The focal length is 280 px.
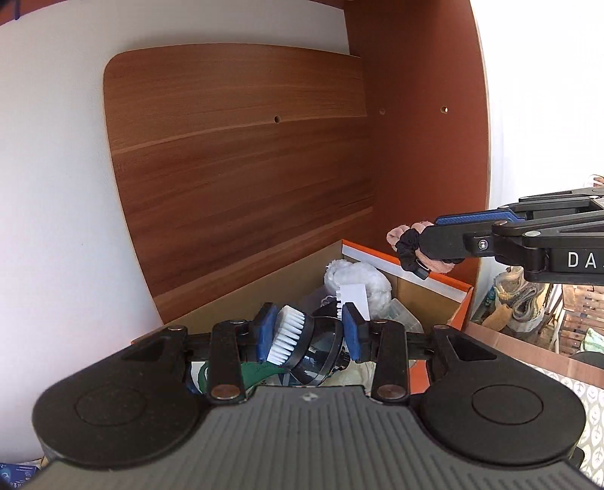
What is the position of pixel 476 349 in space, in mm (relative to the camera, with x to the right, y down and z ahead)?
(50, 33, 72)

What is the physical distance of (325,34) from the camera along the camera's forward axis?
1.051ft

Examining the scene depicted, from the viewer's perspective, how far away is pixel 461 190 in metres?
0.33

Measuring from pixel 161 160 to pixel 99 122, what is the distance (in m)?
0.07

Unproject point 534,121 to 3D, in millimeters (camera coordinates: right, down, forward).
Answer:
(374, -202, 334)

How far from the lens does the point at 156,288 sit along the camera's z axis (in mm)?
226

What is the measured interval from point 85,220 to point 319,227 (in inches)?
10.61

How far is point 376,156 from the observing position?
15.77 inches

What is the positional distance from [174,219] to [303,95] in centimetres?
20.1

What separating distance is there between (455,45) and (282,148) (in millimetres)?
253

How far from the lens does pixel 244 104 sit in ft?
0.83

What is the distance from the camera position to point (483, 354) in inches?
2.73

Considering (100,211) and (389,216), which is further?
(389,216)

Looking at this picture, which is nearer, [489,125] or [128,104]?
[128,104]

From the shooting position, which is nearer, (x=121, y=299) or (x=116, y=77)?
(x=116, y=77)

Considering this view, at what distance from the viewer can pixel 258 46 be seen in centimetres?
24.3

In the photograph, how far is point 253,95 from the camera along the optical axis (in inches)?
10.09
